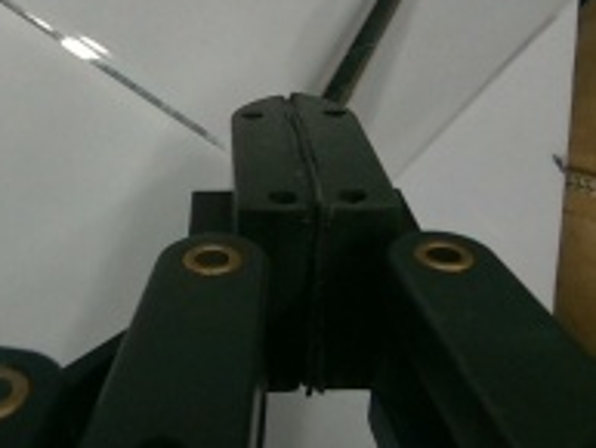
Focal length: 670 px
depth to the dark leg at (378, 13) (m): 0.138
measured depth of the surface at (498, 276) (m): 0.074
more remote of the surface at (214, 143) and the surface at (344, 230): surface at (214, 143)
point-to-point distance the surface at (66, 97)–the dark leg at (378, 13) (m): 0.066
camera depth of the surface at (322, 242) (m): 0.080
